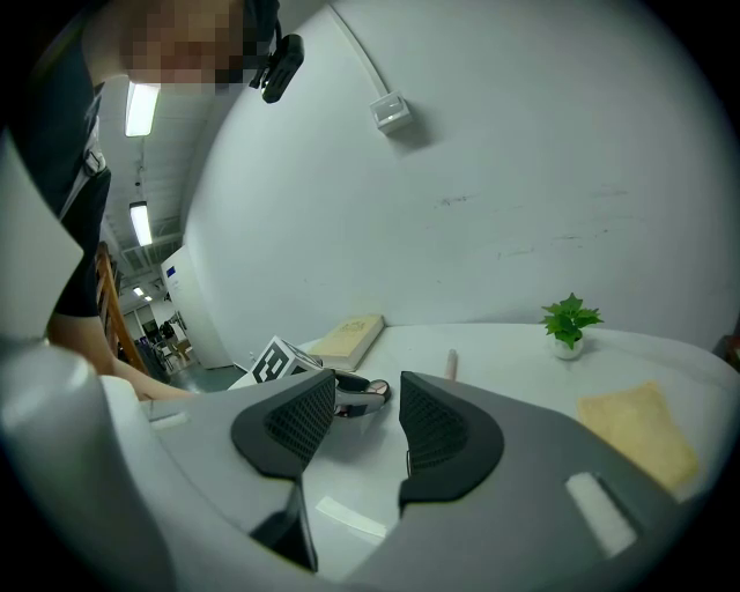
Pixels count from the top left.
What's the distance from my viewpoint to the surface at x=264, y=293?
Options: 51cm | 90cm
90cm

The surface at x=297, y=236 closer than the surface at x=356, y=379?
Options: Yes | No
No

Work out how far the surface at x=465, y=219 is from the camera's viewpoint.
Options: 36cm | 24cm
36cm

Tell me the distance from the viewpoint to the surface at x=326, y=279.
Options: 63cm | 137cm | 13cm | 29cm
63cm

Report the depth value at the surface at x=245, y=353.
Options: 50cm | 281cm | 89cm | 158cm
158cm

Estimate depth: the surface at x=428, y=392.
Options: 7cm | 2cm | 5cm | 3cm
7cm

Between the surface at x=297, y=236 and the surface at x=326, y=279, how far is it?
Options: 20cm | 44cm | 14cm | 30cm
20cm

